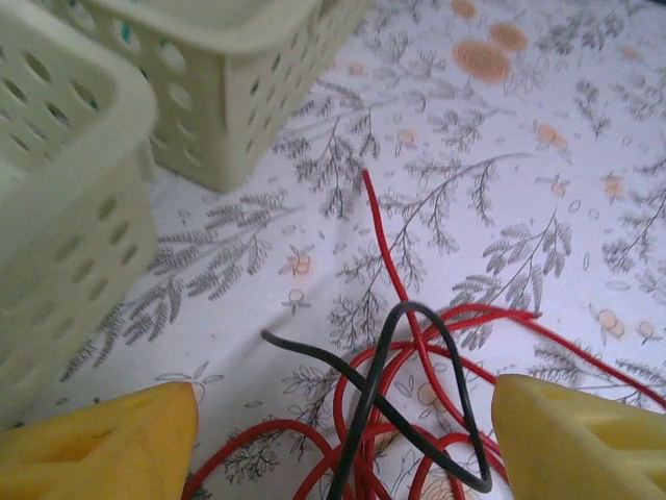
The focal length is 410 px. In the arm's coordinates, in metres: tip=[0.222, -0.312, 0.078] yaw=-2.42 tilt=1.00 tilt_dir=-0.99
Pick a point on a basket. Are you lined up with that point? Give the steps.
Basket: at (77, 108)
Going straight down, the gripper lands at: (312, 428)
Error right in the picture ≈ -0.075 m
Error up in the picture ≈ 0.072 m
Picture right, in the arm's axes = (cos(yaw), sin(yaw)) = (cos(-2.42), sin(-2.42)) = (-0.751, -0.661)
Picture up, in the arm's axes = (-sin(yaw), cos(yaw)) = (0.661, -0.751)
Move = error right * picture right + error up * picture up = -0.075 * (-0.751, -0.661) + 0.072 * (0.661, -0.751) = (0.104, -0.004) m
New position = tip + move = (0.222, -0.312) + (0.104, -0.004) = (0.326, -0.316) m
Length of the move = sqrt(0.104^2 + (-0.004)^2) = 0.104 m
Lined up (within 0.02 m)? 0.104 >= 0.02, so no
